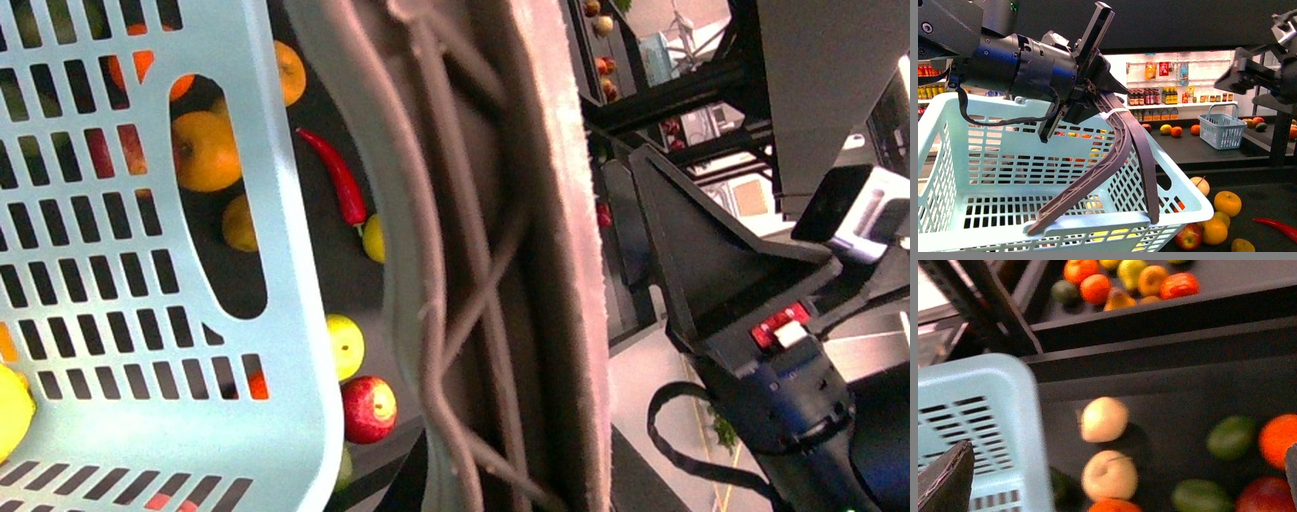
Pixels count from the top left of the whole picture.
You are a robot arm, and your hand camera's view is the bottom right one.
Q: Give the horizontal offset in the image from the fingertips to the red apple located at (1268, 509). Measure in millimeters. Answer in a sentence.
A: The TCP must translate sideways to align with the red apple located at (1268, 509), by 198 mm right.
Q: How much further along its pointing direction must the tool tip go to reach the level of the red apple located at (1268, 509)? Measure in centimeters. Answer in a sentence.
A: The forward distance from the fingertips along the tool axis to the red apple located at (1268, 509) is 23.4 cm.
